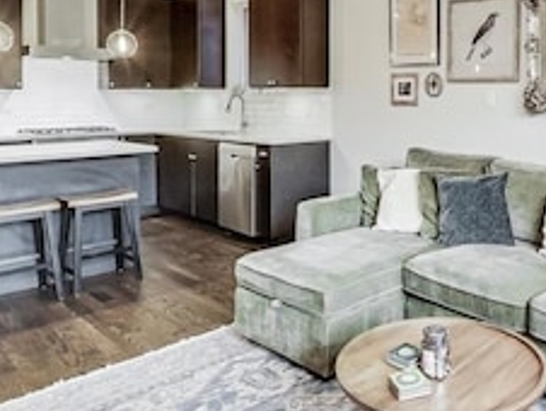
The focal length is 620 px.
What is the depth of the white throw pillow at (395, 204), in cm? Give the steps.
Edge pixels: (399, 167), (399, 232)
True span ≈ 39.2 cm
Apparent span = 232 − 167 = 65 px
Distance from the camera = focal length × true span ÷ apparent span = 620 × 39.2 ÷ 65 = 373.9 cm
